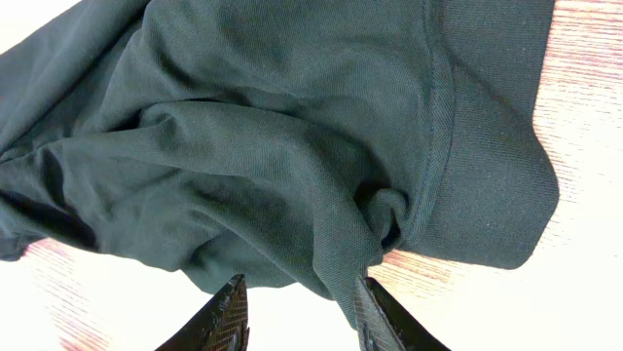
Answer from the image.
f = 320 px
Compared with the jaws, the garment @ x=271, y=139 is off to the left.
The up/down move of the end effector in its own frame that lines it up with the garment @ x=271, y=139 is 1cm up.
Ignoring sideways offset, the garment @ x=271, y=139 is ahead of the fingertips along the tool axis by 12cm.
